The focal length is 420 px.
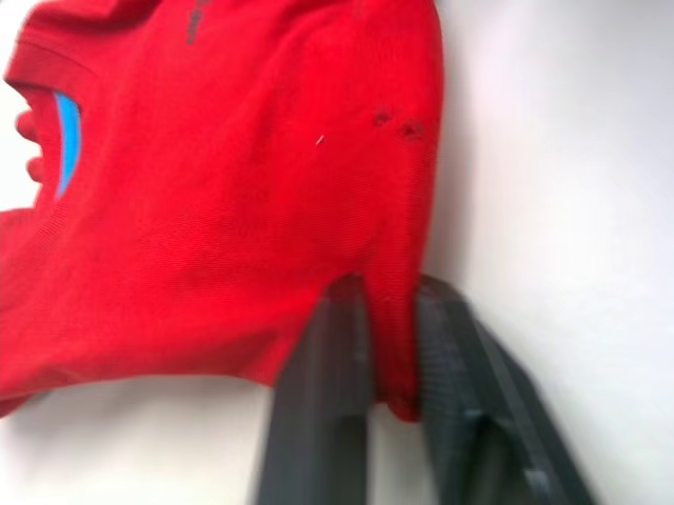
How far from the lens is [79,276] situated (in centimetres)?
12.8

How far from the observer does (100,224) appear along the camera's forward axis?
0.134 meters

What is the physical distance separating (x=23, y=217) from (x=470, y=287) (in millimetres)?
165

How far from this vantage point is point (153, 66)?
0.156 m

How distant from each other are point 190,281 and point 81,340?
4.0 centimetres

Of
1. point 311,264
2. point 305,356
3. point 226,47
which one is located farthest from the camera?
point 226,47

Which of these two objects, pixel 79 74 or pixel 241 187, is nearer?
pixel 241 187

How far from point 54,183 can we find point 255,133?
9.5 cm

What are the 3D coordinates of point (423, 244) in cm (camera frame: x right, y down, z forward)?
(1.9, -0.1, 9.2)

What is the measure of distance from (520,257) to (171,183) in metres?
0.101

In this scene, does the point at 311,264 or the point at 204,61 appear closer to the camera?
the point at 311,264

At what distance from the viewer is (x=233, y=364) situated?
104 mm

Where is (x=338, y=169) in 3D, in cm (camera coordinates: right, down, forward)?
(0.0, -2.1, 10.6)

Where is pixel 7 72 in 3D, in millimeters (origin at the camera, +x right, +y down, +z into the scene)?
(-145, -79, 180)

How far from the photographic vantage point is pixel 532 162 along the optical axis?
9.9 cm

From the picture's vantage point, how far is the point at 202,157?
12.6 cm

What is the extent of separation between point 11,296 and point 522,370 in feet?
0.534

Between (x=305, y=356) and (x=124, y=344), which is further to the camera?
(x=124, y=344)

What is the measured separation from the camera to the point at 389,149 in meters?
0.098

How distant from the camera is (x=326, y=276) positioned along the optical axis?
100 millimetres

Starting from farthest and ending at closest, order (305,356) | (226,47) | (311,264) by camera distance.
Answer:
(226,47) > (311,264) > (305,356)

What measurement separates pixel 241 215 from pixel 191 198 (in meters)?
0.019

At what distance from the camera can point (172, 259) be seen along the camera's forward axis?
0.368ft
